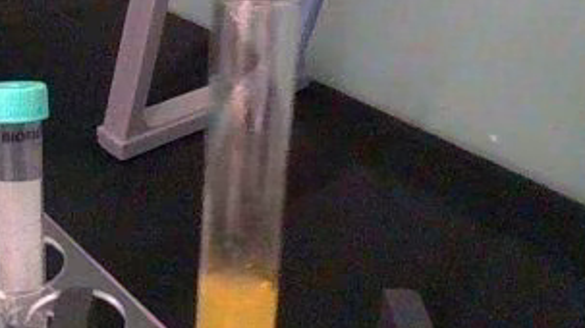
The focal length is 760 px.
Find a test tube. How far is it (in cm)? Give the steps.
Location: (12, 107)
Edges: (14, 82), (14, 294)
Span in pixels = 294 - 82 = 212 px
Physical span ~ 7.0 cm
Distance = focal length * physical span / span in pixels = 760 * 7.0 / 212 = 25.1 cm
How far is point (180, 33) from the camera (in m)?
0.613
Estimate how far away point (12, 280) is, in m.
0.248
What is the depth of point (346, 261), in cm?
37.0
